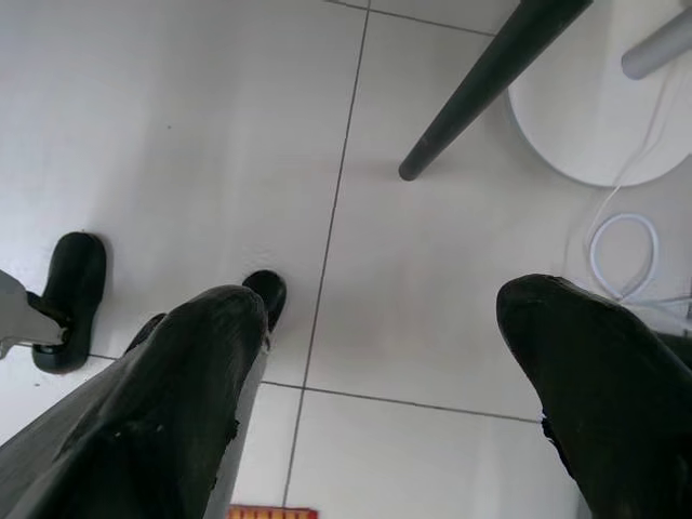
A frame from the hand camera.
1. Give the depth of the surface at (198, 498) relative to the camera. Use inches.
2.7
2. how far the surface at (7, 402) from the surface at (659, 128)
Use inches.
40.7
3. At what distance from the camera does the surface at (62, 182) appear? Use inches.
23.9
